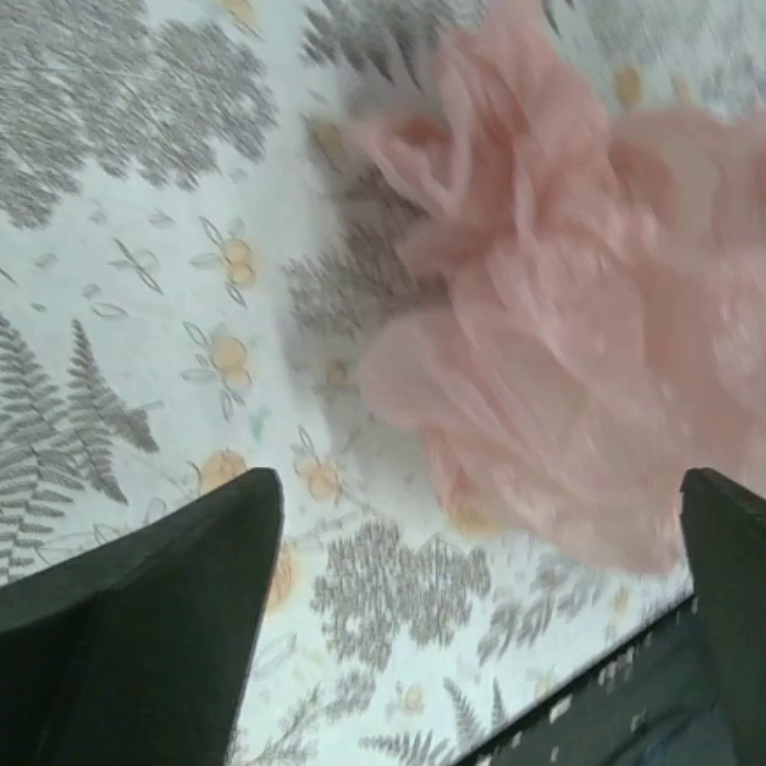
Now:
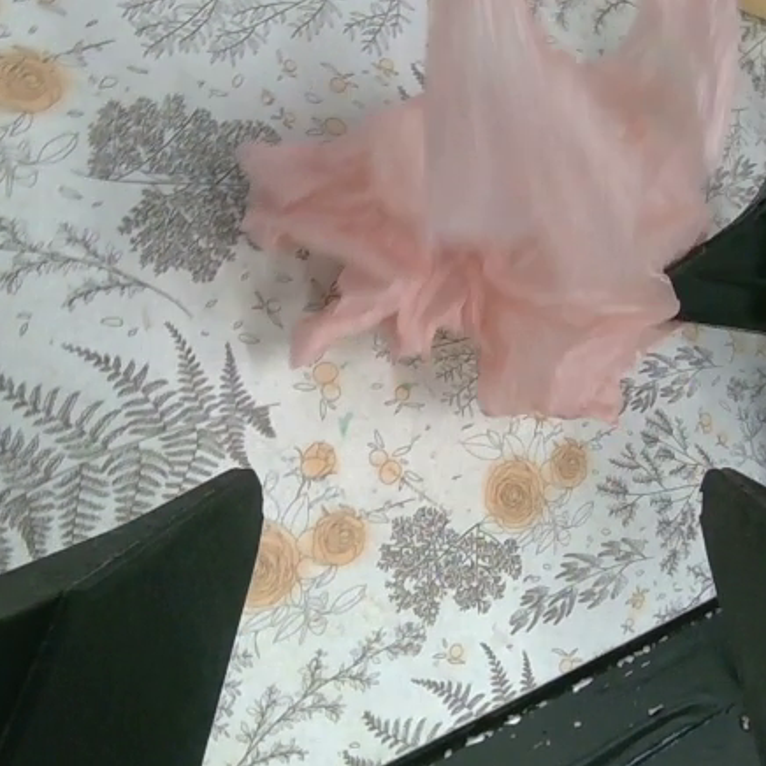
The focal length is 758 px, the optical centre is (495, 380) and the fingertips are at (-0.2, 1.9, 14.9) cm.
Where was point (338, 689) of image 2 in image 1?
out of view
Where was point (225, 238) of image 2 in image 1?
[62, 156]
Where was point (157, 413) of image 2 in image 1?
out of view
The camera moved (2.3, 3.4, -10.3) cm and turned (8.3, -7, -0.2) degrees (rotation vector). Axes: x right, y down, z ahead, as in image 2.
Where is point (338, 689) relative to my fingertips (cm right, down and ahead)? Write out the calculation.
In image 1: out of view, so can't triangulate
Depth by eye ≈ 36.4 cm
Right of the camera = (x − centre x) × depth / focal length = (338 − 495) × 36.4 / 758 = -7.5 cm
Down from the camera = (y − centre y) × depth / focal length = (689 − 380) × 36.4 / 758 = 14.8 cm
Offset = (right, down, depth) − fingertips = (-7.5, 14.8, 36.4) − (-0.2, 1.9, 14.9) = (-7.3, 12.9, 21.5) cm
Between the fingers? no
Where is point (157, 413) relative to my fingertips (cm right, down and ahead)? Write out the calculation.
In image 1: out of view, so can't triangulate
Depth by eye ≈ 33.8 cm
Right of the camera = (x − centre x) × depth / focal length = (157 − 495) × 33.8 / 758 = -15.1 cm
Down from the camera = (y − centre y) × depth / focal length = (413 − 380) × 33.8 / 758 = 1.5 cm
Offset = (right, down, depth) − fingertips = (-15.1, 1.5, 33.8) − (-0.2, 1.9, 14.9) = (-14.9, -0.4, 18.9) cm
Between the fingers? no
